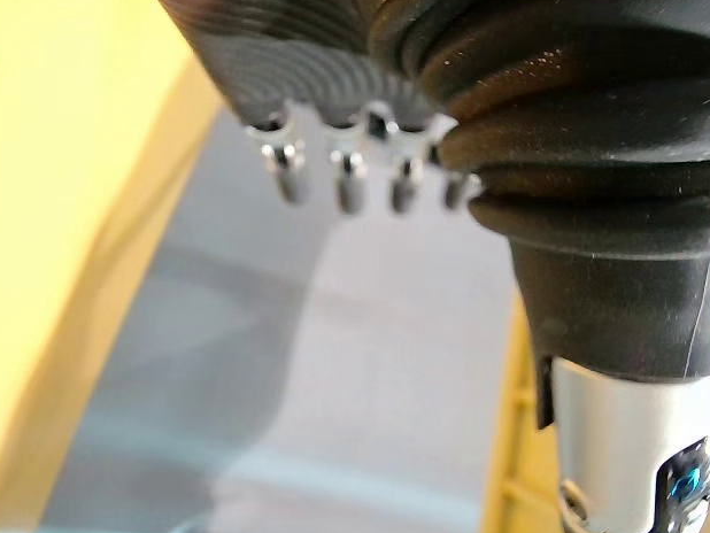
**Question:** Could you estimate how far the point at (522, 252) is from the camera (centimetres)? Reply in plain English.
**Answer:** From the viewpoint of this photo, the point at (522, 252) is 7.1 cm away.

**Question:** What depth would a depth sensor at the camera report for the point at (319, 64) (centimetres)? Reply in plain English.
**Answer:** In camera coordinates, the point at (319, 64) has a depth of 8.5 cm.

**Question:** Tell me the distance between the point at (453, 162) and the point at (319, 64). [centimetres] Reply in plain English.
**Answer:** The distance separating the point at (453, 162) and the point at (319, 64) is roughly 4.0 cm.

**Question:** How far from the camera would you say the point at (311, 30) is (centimetres)? Reply in plain English.
**Answer:** The distance from the camera to the point at (311, 30) is 7.5 cm.

